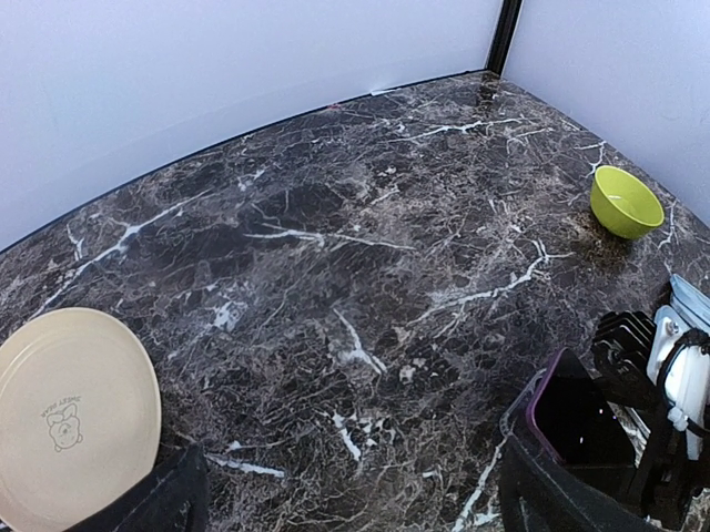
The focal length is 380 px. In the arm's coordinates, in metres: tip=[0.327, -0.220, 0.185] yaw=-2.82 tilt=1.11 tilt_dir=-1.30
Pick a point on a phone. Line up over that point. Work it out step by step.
Phone: pixel (572, 421)
Where the gripper would land: (332, 507)
Error right in the image ≈ 0.163 m
Error up in the image ≈ 0.037 m
Image right, in the arm's axes = (cos(yaw), sin(yaw)) = (cos(-2.82), sin(-2.82)) = (-0.949, -0.316)
Image up, in the arm's axes = (-sin(yaw), cos(yaw)) = (0.316, -0.949)
Move = error right × image right + error up × image up = 0.163 × (-0.949, -0.316) + 0.037 × (0.316, -0.949) = (-0.143, -0.087) m
Target = tip + move = (0.327, -0.220) + (-0.143, -0.087) = (0.184, -0.307) m
Length of the move = √((-0.143)² + (-0.087)²) = 0.167 m
Already lined up (within 0.02 m)? 0.167 ≥ 0.02, so no
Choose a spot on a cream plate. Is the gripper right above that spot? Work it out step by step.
Cream plate: pixel (80, 396)
Where the gripper would land: (332, 507)
Error right in the image ≈ -0.210 m
Error up in the image ≈ 0.062 m
Image right, in the arm's axes = (cos(yaw), sin(yaw)) = (cos(-2.82), sin(-2.82)) = (-0.949, -0.316)
Image up, in the arm's axes = (-sin(yaw), cos(yaw)) = (0.316, -0.949)
Move = error right × image right + error up × image up = -0.210 × (-0.949, -0.316) + 0.062 × (0.316, -0.949) = (0.219, 0.008) m
Target = tip + move = (0.327, -0.220) + (0.219, 0.008) = (0.546, -0.212) m
Length of the move = √(0.219² + 0.008²) = 0.219 m
Lined up (within 0.02 m)? 0.219 ≥ 0.02, so no
